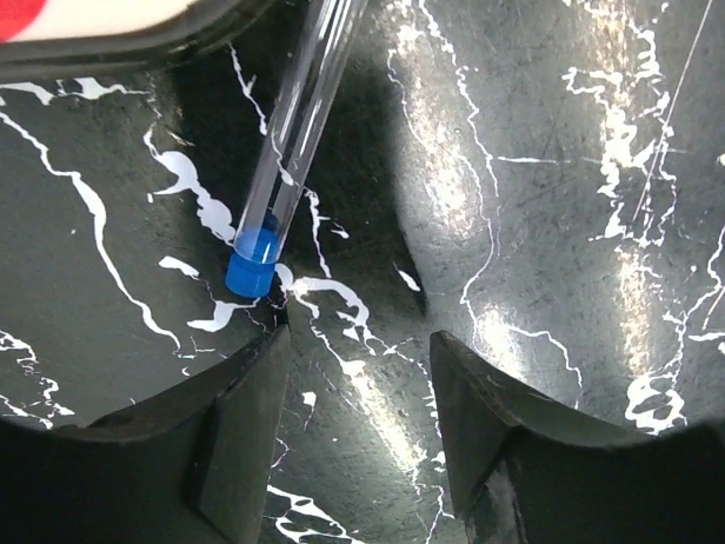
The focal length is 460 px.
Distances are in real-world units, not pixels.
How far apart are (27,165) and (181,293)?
1.98 inches

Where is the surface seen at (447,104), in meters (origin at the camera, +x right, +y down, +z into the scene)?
(0.022, -0.043, 0.119)

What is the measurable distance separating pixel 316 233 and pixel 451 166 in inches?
1.68

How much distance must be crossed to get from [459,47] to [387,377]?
11.0 centimetres

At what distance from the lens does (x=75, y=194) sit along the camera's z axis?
11.8 cm

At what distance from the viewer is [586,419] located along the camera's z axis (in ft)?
0.253

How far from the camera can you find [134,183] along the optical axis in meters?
0.119

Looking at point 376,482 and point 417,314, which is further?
point 376,482

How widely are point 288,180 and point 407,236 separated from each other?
0.126 feet

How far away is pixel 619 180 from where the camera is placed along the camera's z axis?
0.137 m

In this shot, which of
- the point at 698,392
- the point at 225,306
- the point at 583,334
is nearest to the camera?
the point at 225,306

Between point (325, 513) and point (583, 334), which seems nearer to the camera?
point (583, 334)

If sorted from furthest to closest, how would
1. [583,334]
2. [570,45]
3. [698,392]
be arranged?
1. [698,392]
2. [583,334]
3. [570,45]

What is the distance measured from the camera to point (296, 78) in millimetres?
111

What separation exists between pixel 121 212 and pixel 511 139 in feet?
0.352

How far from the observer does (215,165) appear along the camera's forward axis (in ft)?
0.391

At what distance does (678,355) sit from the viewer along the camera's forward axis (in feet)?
0.598

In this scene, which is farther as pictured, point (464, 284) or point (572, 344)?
point (572, 344)

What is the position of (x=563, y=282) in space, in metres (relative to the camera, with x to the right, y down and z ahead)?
(0.068, 0.003, 0.155)

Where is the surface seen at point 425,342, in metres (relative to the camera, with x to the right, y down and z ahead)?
(0.022, 0.025, 0.161)

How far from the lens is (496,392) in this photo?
91 millimetres

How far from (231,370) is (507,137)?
0.093 meters

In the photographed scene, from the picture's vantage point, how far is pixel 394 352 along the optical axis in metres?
0.162
